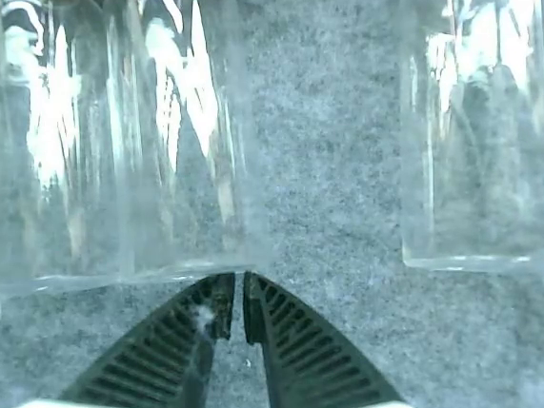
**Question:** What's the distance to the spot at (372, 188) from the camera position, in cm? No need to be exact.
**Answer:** Somewhere near 14 cm.

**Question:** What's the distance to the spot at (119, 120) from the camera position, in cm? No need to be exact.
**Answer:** Somewhere near 15 cm.

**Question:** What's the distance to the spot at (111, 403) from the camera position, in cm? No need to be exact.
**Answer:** Somewhere near 8 cm.

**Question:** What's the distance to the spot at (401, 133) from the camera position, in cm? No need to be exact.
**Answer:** Somewhere near 14 cm.

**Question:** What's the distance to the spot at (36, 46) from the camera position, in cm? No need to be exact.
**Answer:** Somewhere near 13 cm.

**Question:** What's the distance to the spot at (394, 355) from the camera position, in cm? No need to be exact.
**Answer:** Somewhere near 13 cm.

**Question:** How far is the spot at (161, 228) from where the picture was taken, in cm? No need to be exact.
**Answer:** 14 cm.

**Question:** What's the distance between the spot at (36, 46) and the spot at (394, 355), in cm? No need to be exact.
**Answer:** I get 14 cm.

